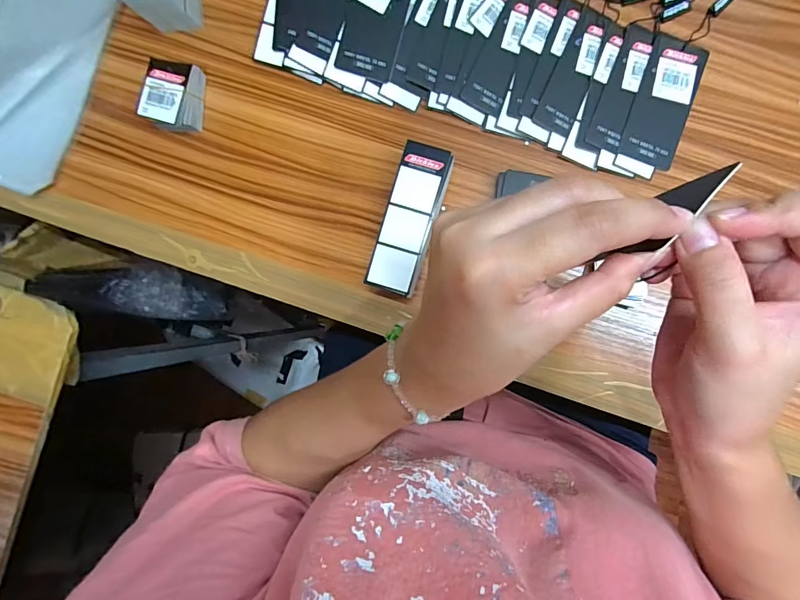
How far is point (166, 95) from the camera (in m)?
0.354
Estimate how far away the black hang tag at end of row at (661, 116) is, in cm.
36.1
